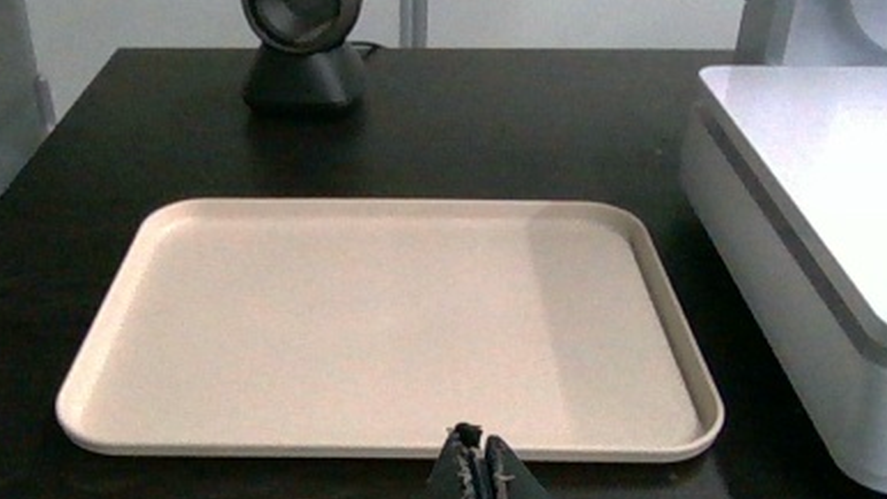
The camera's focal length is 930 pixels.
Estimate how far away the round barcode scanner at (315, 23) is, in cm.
71.3
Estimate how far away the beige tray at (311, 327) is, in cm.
47.4
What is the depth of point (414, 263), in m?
0.544
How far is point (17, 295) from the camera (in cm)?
52.2
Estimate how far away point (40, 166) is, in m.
0.661
